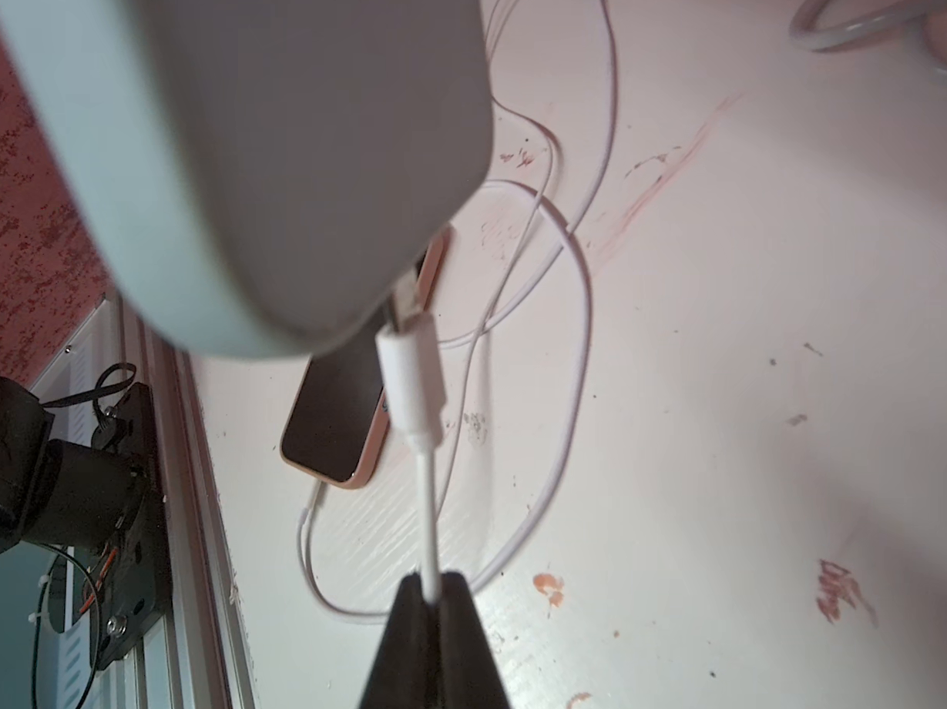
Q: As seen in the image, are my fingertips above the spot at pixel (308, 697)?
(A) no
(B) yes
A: (B)
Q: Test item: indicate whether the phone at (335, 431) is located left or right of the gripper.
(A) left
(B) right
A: (A)
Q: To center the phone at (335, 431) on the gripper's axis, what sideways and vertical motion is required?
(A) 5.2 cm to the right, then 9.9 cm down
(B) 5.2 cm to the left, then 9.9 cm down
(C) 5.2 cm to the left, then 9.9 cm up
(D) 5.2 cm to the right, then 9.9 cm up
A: (B)
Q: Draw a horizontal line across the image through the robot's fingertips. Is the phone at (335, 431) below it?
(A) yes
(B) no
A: (B)
